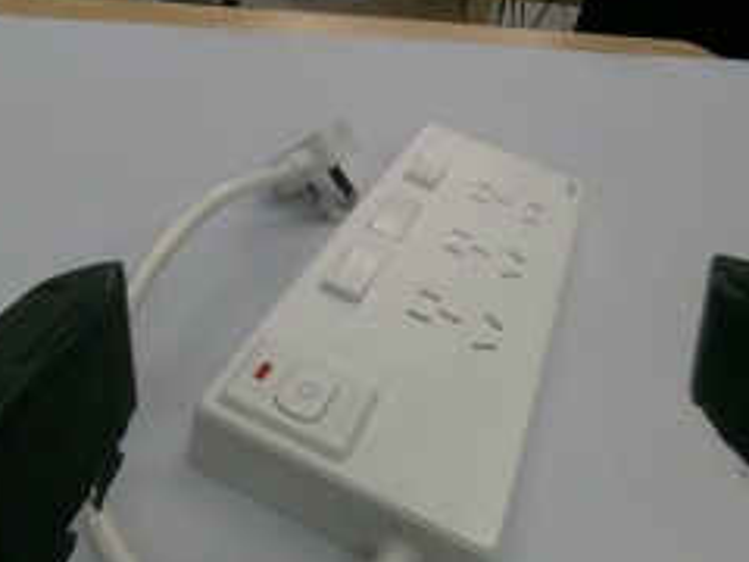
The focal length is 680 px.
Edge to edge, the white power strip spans 0.084 meters.
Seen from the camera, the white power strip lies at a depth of 0.190 meters.
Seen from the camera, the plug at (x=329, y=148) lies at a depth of 0.282 meters.
